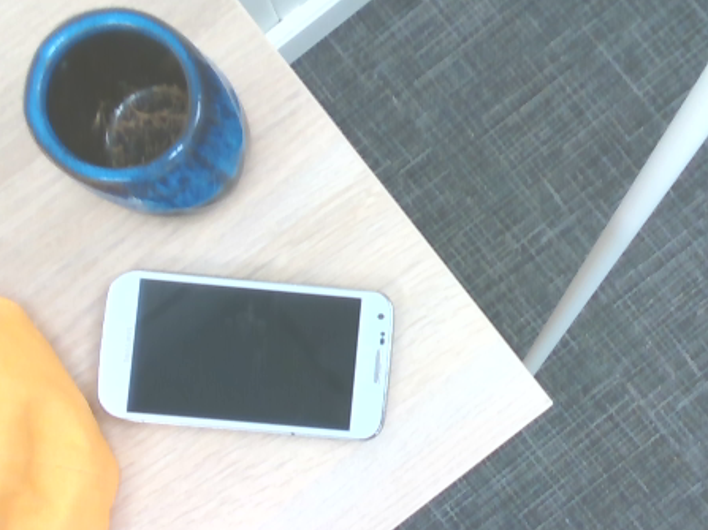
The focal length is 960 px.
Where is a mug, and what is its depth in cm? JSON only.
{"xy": [132, 113], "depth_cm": 42.7}
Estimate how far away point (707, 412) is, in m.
1.162
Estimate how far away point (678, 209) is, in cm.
117.4
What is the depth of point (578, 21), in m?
1.188
